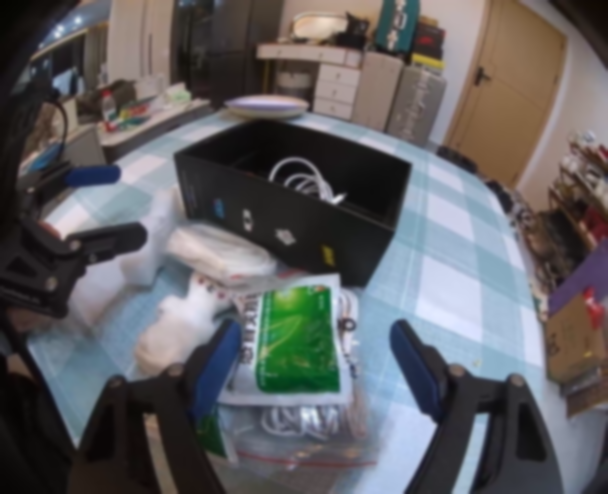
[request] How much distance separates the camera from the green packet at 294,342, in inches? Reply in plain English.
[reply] Relative to the camera, the green packet at 294,342 sits at a depth of 4 inches.
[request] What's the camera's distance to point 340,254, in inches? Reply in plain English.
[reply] The distance from the camera to point 340,254 is 6 inches.
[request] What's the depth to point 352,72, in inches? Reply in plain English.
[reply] The camera depth at point 352,72 is 54 inches.
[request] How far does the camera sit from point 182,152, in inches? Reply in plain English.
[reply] The camera depth at point 182,152 is 6 inches.
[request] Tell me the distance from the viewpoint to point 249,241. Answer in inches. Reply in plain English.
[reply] The photo places point 249,241 at a depth of 7 inches.
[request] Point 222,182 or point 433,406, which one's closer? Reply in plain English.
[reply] Checking point 433,406 against point 222,182, the one with less depth is point 433,406.
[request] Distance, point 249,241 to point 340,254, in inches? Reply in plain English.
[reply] Straight-line distance, point 249,241 to point 340,254: 3 inches.
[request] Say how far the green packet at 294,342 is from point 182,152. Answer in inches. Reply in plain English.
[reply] The segment joining the green packet at 294,342 and point 182,152 has a length of 7 inches.
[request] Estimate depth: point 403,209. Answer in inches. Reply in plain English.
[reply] Point 403,209 lies at roughly 11 inches from the camera.
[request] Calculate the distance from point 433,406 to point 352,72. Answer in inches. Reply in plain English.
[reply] The distance from point 433,406 to point 352,72 is 80 inches.
